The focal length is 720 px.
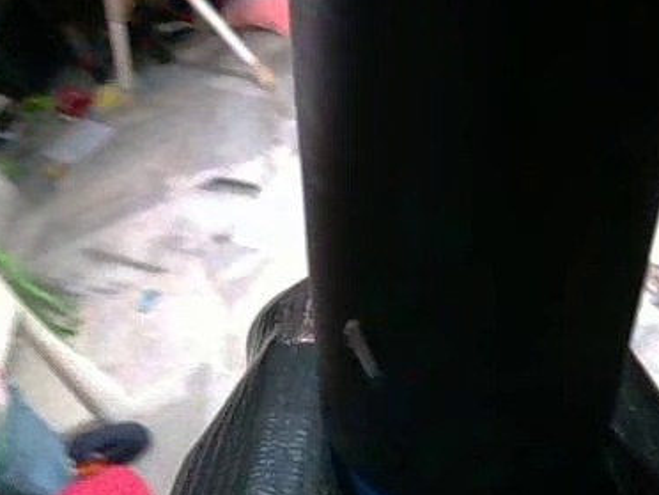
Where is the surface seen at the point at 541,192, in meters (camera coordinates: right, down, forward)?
(0.015, -0.004, 0.052)

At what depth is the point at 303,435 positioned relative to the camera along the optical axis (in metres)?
0.06

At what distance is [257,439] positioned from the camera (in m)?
0.06

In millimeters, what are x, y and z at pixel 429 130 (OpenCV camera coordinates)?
(7, -8, 49)

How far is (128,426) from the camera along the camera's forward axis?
1208 mm

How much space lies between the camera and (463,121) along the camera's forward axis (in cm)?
4.8

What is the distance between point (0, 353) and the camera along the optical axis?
1.04 metres

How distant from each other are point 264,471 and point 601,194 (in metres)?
0.03

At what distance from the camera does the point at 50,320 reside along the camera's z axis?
117.7 centimetres

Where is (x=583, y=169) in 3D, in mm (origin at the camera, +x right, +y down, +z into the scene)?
(18, -6, 51)

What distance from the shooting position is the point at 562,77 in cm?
4.7

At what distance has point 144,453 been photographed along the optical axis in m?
1.20

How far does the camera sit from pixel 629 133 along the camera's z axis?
5.1 centimetres
